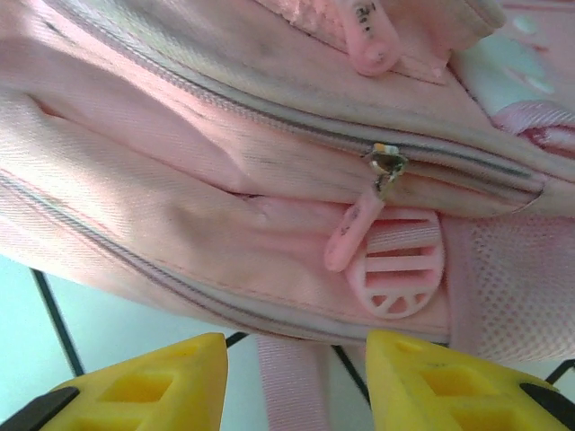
To come in line with the gripper, the round buckle at x=395, y=274 has to travel across the image to the left.
The vertical direction in the picture that takes the round buckle at x=395, y=274 to the pink strap at x=292, y=387 is down.
Horizontal move in the image needed to bring the round buckle at x=395, y=274 to the pink strap at x=292, y=387: left.
